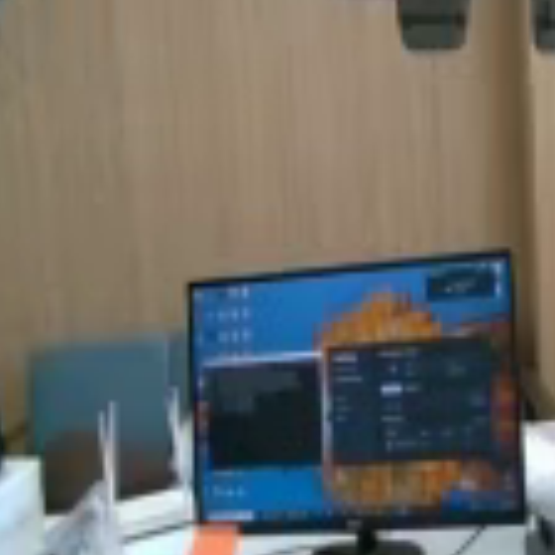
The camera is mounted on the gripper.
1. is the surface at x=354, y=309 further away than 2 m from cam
no
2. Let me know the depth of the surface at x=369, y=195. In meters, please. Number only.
2.73
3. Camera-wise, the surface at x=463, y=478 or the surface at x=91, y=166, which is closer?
surface at x=463, y=478
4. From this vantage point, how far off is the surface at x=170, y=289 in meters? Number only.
2.87
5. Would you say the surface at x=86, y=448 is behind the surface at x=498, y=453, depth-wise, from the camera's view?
yes
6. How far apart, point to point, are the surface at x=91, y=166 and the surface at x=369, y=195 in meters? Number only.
1.13
